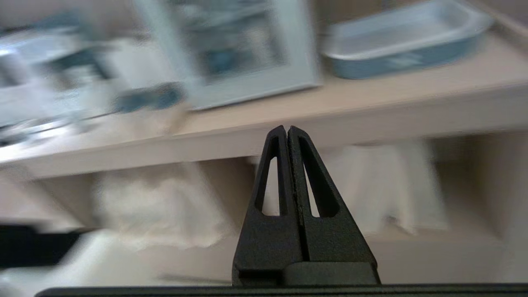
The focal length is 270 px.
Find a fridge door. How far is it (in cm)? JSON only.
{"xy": [248, 87], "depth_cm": 71.2}
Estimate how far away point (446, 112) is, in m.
0.518
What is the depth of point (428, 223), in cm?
81.5
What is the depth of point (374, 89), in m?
0.587
